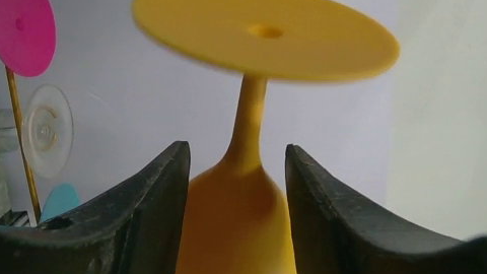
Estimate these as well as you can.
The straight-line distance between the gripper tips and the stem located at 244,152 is 17 mm.
